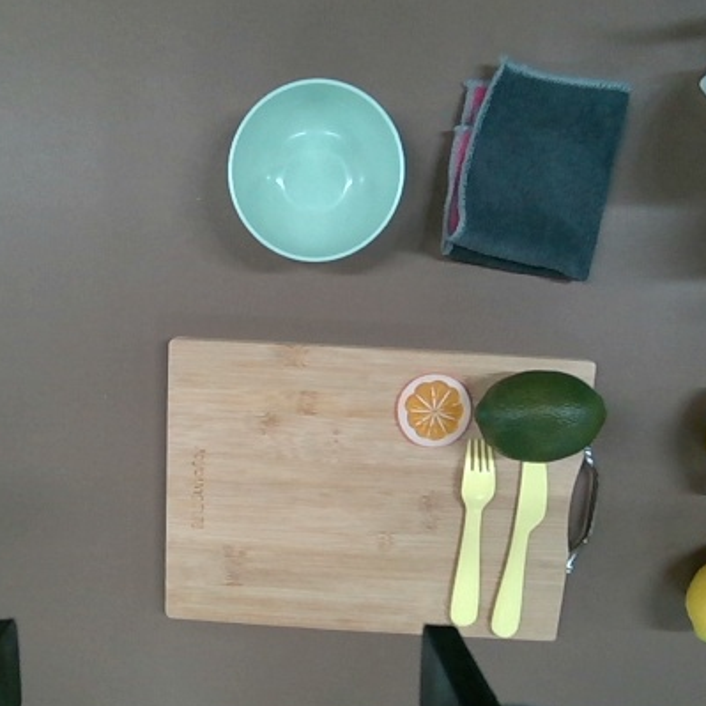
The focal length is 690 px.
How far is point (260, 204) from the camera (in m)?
0.49
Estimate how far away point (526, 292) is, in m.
0.52
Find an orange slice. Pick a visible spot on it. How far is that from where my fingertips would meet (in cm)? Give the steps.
Where the fingertips would meet: at (226, 641), depth ≈ 16.4 cm
Orange slice: at (434, 406), depth ≈ 52.7 cm
Forward = object depth - fingertip depth = 52.7 - 16.4 = 36.3 cm
Right of the fingertips ≈ 13.6 cm
Down from the fingertips ≈ -4.9 cm
Total distance = sqrt(forward^2 + right^2 + down^2) = sqrt(36.3^2 + 13.6^2 + (-4.9)^2) = 39.1 cm
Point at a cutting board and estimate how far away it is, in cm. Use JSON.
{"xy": [312, 521], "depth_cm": 55.5}
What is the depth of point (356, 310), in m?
0.53
